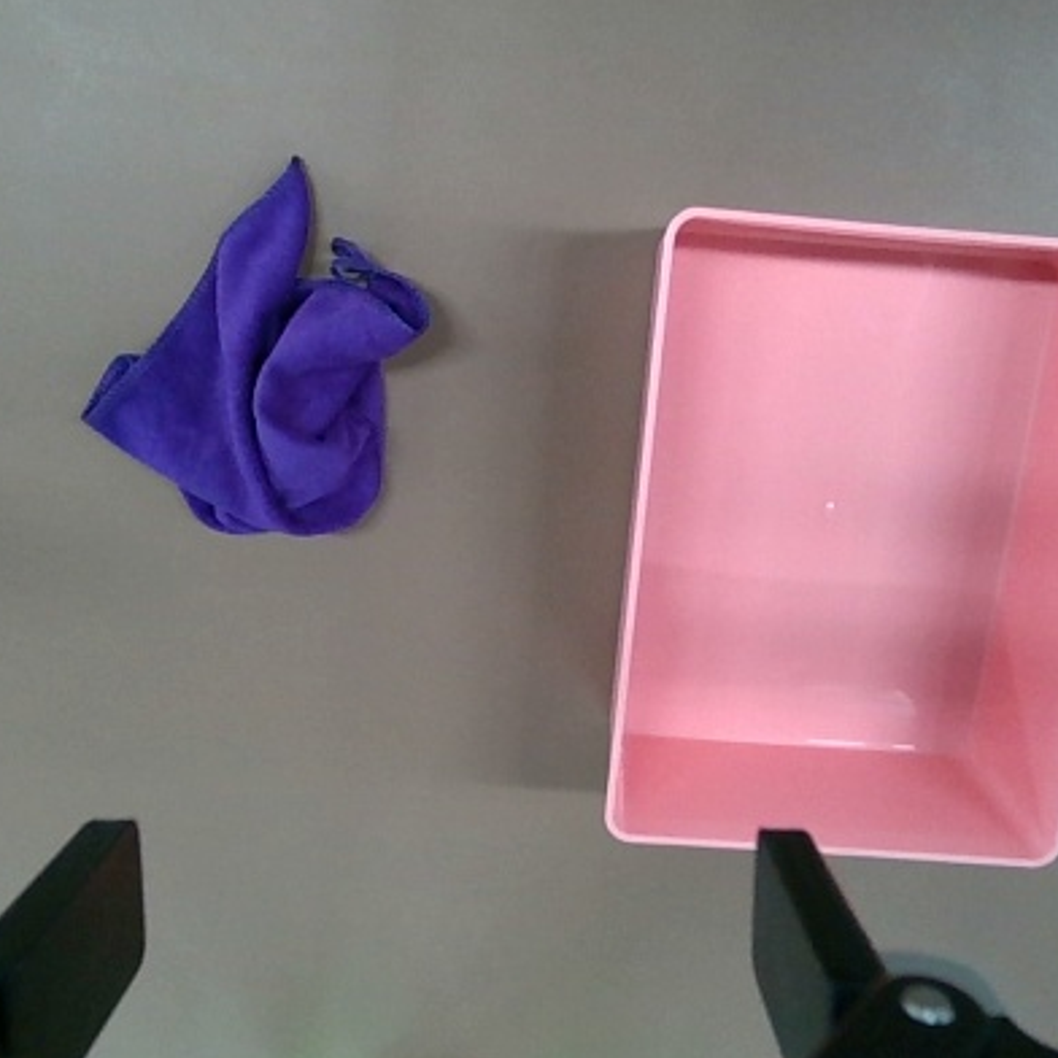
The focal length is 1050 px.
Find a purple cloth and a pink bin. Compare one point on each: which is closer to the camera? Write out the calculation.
Purple cloth: at (255, 398), depth ~ 53.8 cm
Pink bin: at (894, 438), depth ~ 59.7 cm
Comparison: 53.8 < 59.7
Closer: purple cloth
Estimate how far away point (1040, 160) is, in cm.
56.0
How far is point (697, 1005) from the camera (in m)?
0.691
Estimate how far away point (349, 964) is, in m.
0.685
